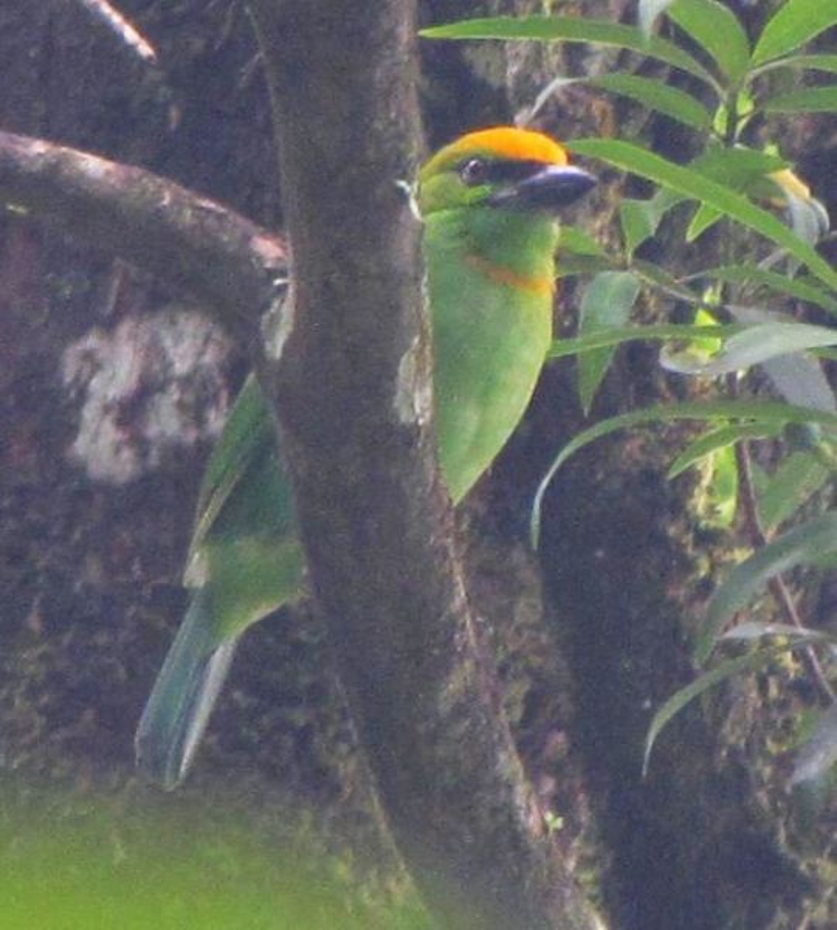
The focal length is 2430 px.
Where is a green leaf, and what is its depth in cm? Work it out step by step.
Position in the image: (571, 34)
Opposite edges: (422, 31), (710, 75)
Size in pixels = sqrt((710 - 422)^2 + (75 - 31)^2) = 291 px
Actual size: about 7.4 cm
Distance from the camera = focal length * actual size / size in pixels = 2430 * 7.4 / 291 = 61.8 cm
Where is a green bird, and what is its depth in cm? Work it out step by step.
Position in the image: (471, 411)
Opposite edges: (137, 760), (564, 151)
Size in pixels = sqrt((564 - 137)^2 + (760 - 151)^2) = 744 px
Actual size: about 22.5 cm
Distance from the camera = focal length * actual size / size in pixels = 2430 * 22.5 / 744 = 73.5 cm
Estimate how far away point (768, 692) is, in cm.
71.8
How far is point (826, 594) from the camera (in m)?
0.785
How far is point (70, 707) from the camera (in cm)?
66.8
